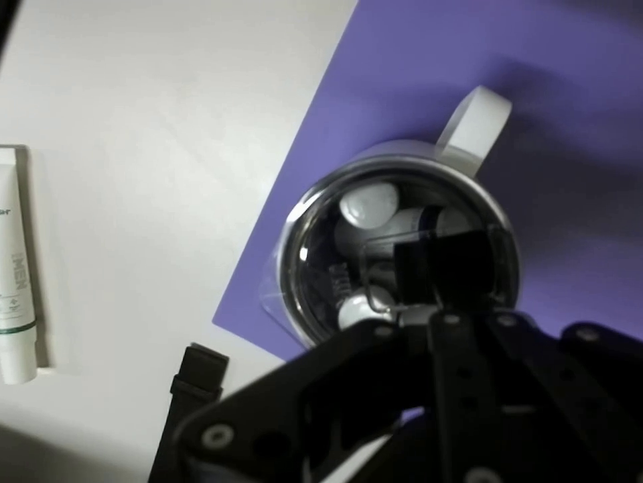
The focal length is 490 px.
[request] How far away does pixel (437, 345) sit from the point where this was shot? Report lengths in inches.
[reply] ~4.3 in
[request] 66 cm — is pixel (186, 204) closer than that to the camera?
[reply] yes
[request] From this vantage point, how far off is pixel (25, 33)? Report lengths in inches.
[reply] ~11.1 in
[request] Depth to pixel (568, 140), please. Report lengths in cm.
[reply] ~23.8 cm
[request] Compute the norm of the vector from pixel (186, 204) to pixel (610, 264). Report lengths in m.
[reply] ~0.236 m
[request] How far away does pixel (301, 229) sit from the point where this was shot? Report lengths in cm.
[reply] ~17.5 cm
